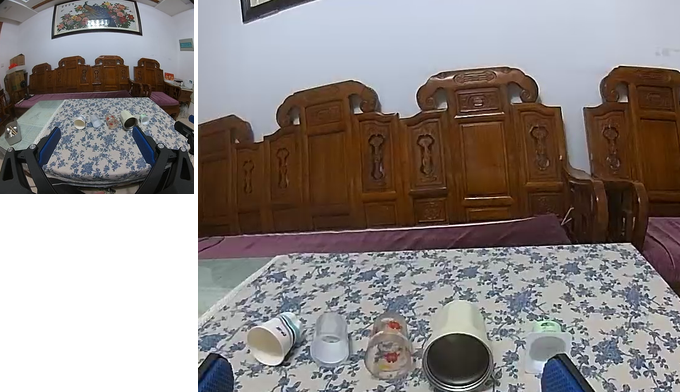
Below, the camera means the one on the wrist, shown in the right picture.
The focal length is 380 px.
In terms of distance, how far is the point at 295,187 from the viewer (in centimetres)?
174.2

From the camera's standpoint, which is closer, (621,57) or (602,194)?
(602,194)

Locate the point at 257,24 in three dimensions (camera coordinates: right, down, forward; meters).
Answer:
(-0.905, -0.941, 1.697)

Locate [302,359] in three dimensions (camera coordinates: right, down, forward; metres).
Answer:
(-0.213, 0.255, 0.529)

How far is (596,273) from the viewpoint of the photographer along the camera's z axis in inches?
29.80

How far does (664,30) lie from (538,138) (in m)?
0.863

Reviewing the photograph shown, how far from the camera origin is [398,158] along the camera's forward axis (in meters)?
1.663

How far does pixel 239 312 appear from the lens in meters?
0.695

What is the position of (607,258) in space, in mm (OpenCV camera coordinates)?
(404, 132, 832)

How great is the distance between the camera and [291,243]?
5.036ft

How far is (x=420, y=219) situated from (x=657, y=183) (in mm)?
1071

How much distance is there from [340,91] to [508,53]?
0.783 meters

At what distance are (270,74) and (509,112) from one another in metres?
1.185

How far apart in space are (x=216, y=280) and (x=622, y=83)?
1.711m

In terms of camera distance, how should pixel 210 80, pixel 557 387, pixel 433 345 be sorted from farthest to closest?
pixel 210 80 → pixel 433 345 → pixel 557 387

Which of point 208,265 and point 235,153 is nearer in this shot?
point 208,265

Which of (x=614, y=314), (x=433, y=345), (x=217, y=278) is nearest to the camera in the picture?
(x=433, y=345)

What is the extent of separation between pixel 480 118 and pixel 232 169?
1294 millimetres

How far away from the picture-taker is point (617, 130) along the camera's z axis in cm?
150.7

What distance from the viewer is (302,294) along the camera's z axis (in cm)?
77.7

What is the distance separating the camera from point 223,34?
68.18 inches

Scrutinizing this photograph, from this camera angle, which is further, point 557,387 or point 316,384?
point 316,384

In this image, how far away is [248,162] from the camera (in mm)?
1790
